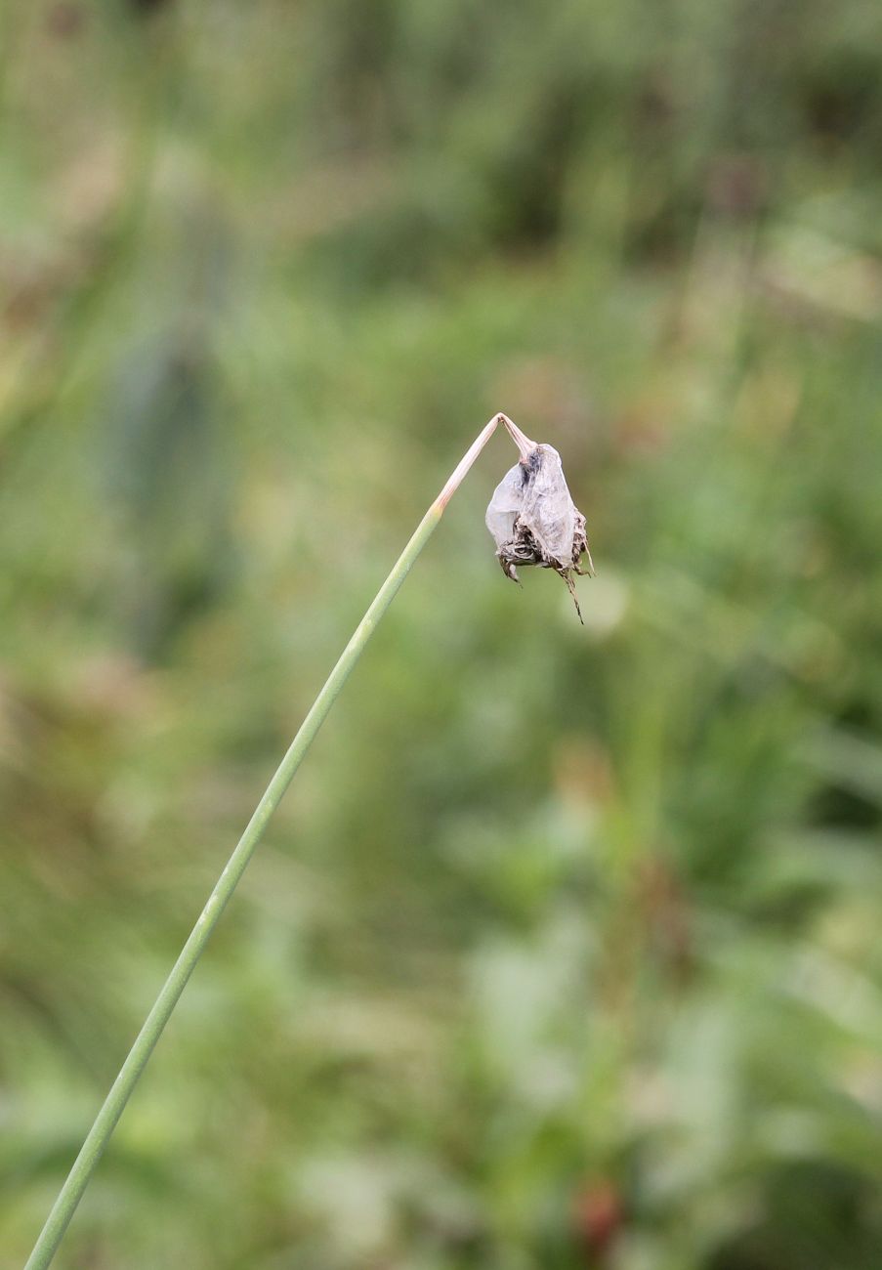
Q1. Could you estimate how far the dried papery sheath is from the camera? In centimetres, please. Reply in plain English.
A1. Around 26.7 cm.

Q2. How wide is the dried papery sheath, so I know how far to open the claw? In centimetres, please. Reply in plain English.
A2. About 1.3 cm, judging by the image.

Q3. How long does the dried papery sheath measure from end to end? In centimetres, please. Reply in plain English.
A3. Best guess, 3.1 cm.

